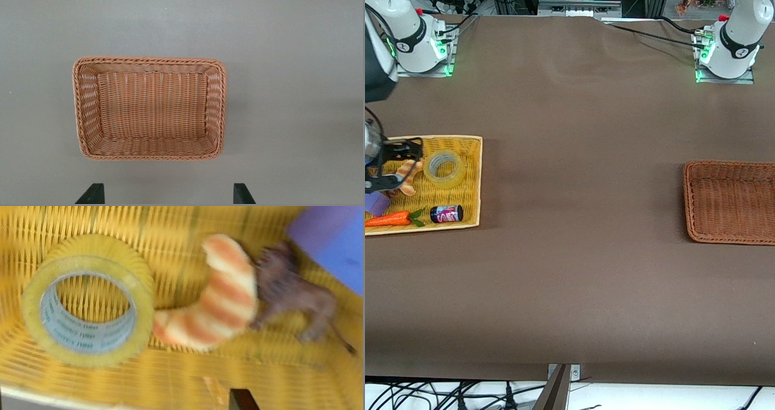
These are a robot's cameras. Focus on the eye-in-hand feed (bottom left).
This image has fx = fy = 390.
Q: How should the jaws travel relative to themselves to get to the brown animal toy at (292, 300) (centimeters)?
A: Should be 14cm right, 0cm up and 17cm forward.
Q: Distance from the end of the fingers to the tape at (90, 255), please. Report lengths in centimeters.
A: The gap is 16cm.
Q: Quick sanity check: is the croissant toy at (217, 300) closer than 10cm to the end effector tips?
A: no
